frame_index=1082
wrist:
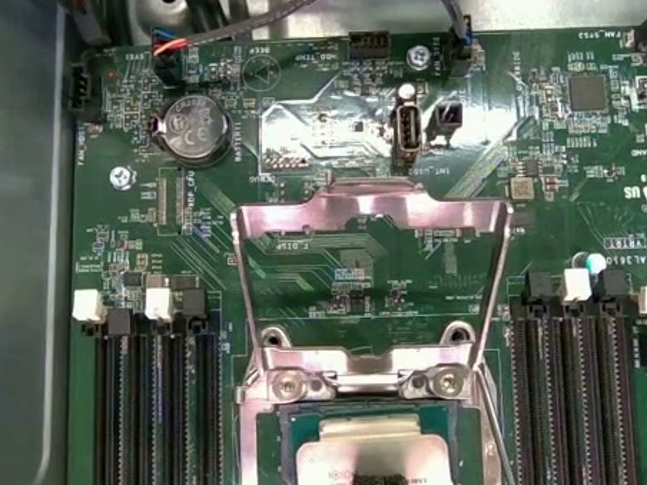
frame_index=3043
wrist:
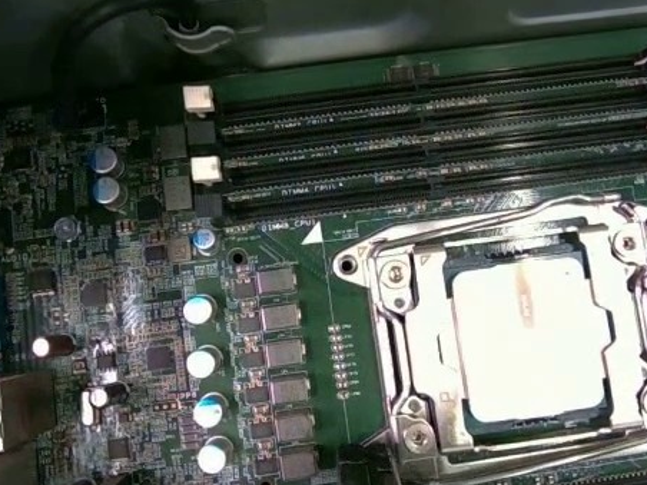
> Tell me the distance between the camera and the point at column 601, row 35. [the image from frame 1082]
~17.9 centimetres
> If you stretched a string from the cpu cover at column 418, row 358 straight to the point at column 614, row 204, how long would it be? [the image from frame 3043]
~7.6 centimetres
